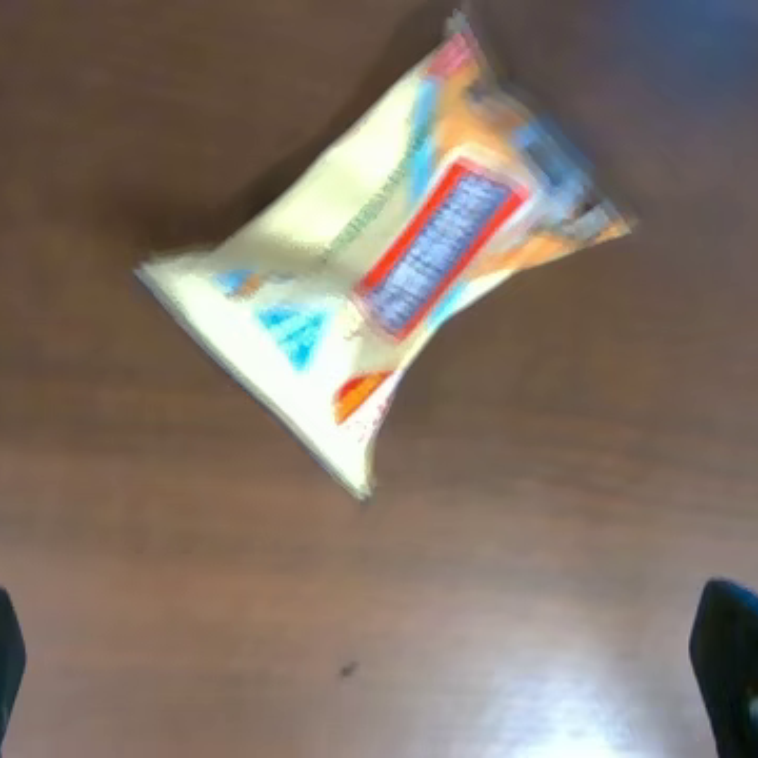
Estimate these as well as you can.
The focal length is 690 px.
Input: how much do we shift the wrist sideways to center the fingers on the yellow snack bag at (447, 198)
Measure in inches. Answer in a sentence.
Output: The lateral offset of the yellow snack bag from the gripper fingertips is 1.5 inches right.
Input: In the wrist image, what vertical offset does the yellow snack bag have from the end effector's pointing axis in inches? Answer in a sentence.
Output: To bring the jaws onto the yellow snack bag vertically in the wrist view, the gripper should travel 0.5 inches up.
